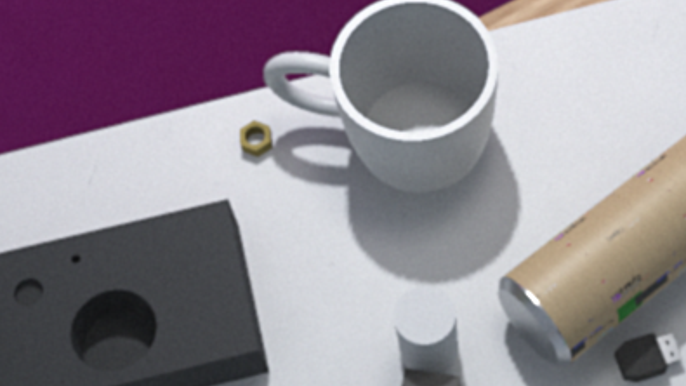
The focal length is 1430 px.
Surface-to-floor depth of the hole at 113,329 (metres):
0.024
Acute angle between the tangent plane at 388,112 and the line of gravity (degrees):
90
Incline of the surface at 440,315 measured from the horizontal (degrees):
0
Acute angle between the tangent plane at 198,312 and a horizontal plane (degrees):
0
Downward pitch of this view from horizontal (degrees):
64
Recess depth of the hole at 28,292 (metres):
0.004
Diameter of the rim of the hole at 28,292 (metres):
0.014
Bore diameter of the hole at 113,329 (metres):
0.042
